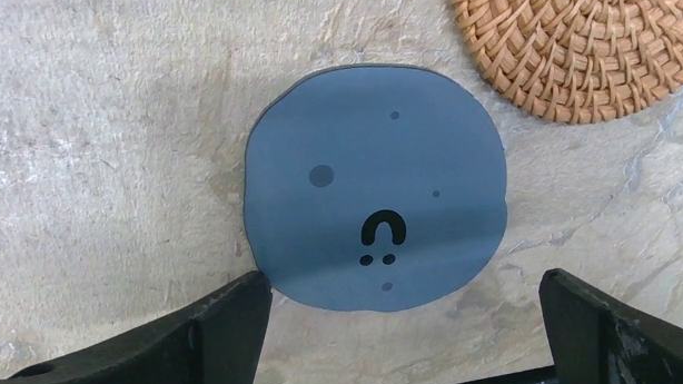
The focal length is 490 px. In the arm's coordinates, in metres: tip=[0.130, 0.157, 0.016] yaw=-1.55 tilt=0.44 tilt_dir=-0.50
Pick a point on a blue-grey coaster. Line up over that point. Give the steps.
Blue-grey coaster: pixel (375, 213)
Spot straight below the gripper: (396, 258)
Error right in the picture ≈ -0.007 m
Error up in the picture ≈ 0.018 m
Picture right, in the arm's axes = (cos(yaw), sin(yaw)) = (cos(-1.55), sin(-1.55)) = (0.021, -1.000)
Picture up, in the arm's axes = (-sin(yaw), cos(yaw)) = (1.000, 0.021)
Move = error right × picture right + error up × picture up = -0.007 × (0.021, -1.000) + 0.018 × (1.000, 0.021) = (0.018, 0.007) m
Goal = tip + move = (0.130, 0.157) + (0.018, 0.007) = (0.148, 0.164) m
Distance to move = √(0.018² + 0.007²) = 0.019 m
Lined up already (within 0.02 m)? 0.019 < 0.02, so yes
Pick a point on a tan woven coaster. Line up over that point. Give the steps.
Tan woven coaster: pixel (595, 29)
Spot straight below the gripper: (396, 258)
Error right in the picture ≈ 0.055 m
Error up in the picture ≈ 0.070 m
Picture right, in the arm's axes = (cos(yaw), sin(yaw)) = (cos(-1.55), sin(-1.55)) = (0.021, -1.000)
Picture up, in the arm's axes = (-sin(yaw), cos(yaw)) = (1.000, 0.021)
Move = error right × picture right + error up × picture up = 0.055 × (0.021, -1.000) + 0.070 × (1.000, 0.021) = (0.071, -0.054) m
Goal = tip + move = (0.130, 0.157) + (0.071, -0.054) = (0.201, 0.103) m
Distance to move = √(0.071² + (-0.054)²) = 0.089 m
Lined up already (within 0.02 m)? 0.089 ≥ 0.02, so no
